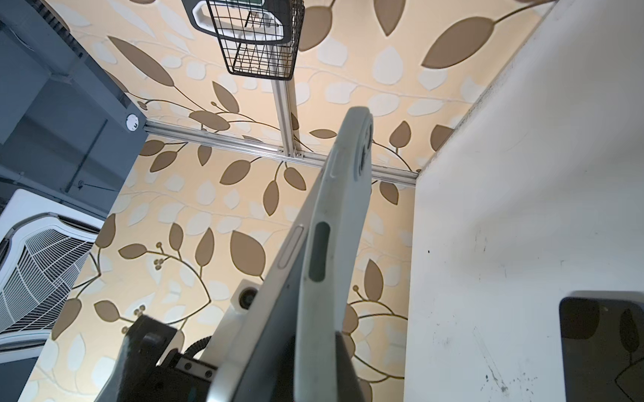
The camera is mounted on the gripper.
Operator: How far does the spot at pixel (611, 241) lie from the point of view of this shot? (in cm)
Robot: Depth: 22.3 cm.
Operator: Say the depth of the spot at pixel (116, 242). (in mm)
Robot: Maybe 719 mm.
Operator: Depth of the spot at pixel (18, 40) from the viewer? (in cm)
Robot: Its depth is about 140.7 cm.
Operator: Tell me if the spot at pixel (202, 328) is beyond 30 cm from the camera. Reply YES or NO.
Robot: YES
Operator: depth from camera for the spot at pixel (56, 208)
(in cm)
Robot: Estimated at 144.7 cm.
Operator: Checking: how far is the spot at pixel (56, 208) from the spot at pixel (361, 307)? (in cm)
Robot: roughly 187.4 cm
